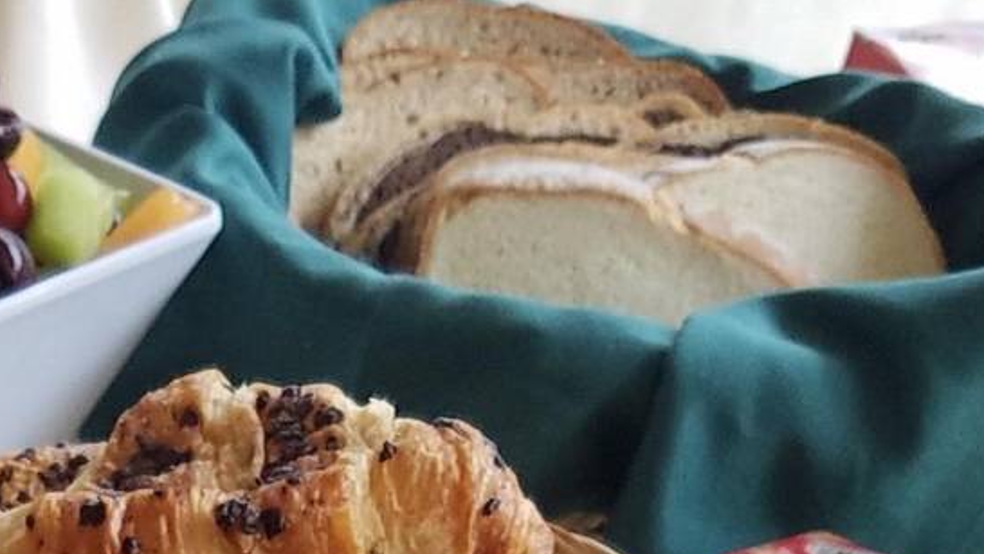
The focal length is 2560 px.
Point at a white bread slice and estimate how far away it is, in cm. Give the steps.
Pixel: (574, 235)
Opposite edges: (411, 206), (790, 278)
Span in pixels = √((790 − 411)² + (278 − 206)²) = 386 px
Real span ≈ 9.9 cm
Distance = focal length × real span ÷ span in pixels = 2560 × 9.9 ÷ 386 = 65.7 cm
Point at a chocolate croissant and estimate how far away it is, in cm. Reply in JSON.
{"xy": [229, 524], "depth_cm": 42.5}
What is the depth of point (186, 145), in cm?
66.9
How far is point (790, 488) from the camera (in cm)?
59.3
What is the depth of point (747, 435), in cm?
57.9
